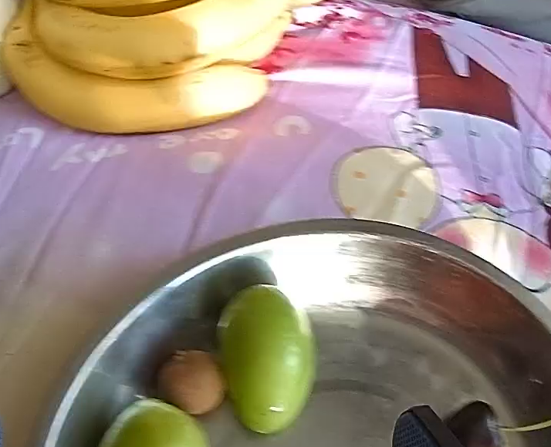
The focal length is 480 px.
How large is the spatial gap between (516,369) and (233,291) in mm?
133

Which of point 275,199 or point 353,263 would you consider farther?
point 275,199

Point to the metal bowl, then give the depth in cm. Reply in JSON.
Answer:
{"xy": [519, 329], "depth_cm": 18.7}

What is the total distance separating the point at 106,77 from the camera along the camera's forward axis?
0.860ft

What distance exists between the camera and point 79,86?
10.19 inches

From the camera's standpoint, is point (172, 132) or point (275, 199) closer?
point (275, 199)

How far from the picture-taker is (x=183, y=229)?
9.07 inches

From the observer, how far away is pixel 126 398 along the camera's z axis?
0.563 ft

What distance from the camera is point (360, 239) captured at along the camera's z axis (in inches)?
7.91

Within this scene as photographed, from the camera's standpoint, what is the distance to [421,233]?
0.664ft

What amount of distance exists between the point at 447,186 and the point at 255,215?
112 mm

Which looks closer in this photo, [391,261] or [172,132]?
[391,261]

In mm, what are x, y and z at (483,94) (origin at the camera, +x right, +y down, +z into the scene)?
(156, -97, 320)

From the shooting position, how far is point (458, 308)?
20.0 cm

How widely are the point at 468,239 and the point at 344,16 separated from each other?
0.232 metres

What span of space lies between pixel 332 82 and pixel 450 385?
0.679 ft

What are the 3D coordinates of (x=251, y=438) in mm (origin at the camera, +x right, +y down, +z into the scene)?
(-8, 86, 177)

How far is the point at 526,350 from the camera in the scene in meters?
0.185
